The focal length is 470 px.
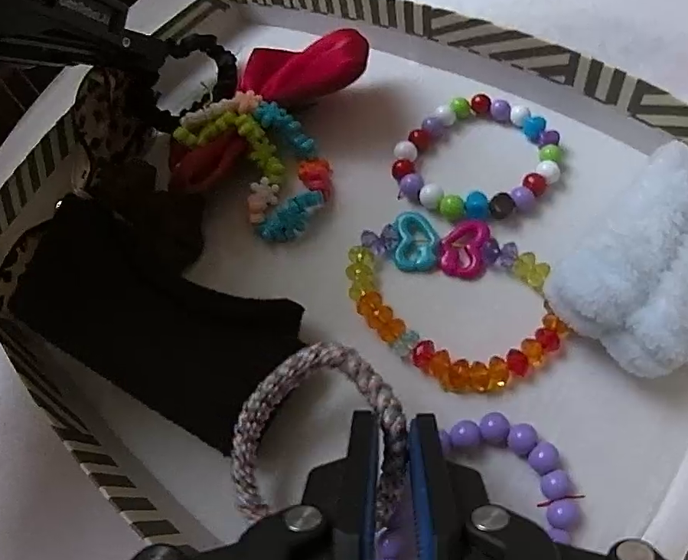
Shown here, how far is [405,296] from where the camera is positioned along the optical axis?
0.16 meters

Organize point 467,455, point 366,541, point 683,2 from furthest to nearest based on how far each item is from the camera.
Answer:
point 683,2
point 467,455
point 366,541

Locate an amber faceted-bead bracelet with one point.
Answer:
[453, 348]

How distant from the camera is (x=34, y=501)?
15.6 cm

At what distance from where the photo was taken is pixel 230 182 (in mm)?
205

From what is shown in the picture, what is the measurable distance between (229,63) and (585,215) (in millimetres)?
192

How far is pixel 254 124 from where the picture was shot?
18.5 centimetres

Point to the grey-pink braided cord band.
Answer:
[271,394]

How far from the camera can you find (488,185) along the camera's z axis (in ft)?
0.58

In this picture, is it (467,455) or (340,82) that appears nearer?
(467,455)

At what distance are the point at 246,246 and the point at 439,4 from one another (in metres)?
0.17

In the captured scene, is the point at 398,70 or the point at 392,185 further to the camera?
the point at 398,70

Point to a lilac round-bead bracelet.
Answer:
(535, 456)

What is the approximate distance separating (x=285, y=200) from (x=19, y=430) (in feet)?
0.54

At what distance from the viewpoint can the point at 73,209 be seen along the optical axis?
0.471 ft

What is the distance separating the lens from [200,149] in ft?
0.61

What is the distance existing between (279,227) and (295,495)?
0.319ft

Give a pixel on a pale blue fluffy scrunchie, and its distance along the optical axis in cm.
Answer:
(652, 272), 11.1 cm

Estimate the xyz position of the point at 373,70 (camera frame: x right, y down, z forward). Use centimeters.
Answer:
(1.3, -10.6, 22.1)

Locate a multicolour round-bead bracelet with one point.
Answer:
[476, 158]

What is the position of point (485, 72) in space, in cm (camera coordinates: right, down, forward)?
(6.4, -9.8, 19.7)

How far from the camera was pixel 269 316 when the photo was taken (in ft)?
0.47
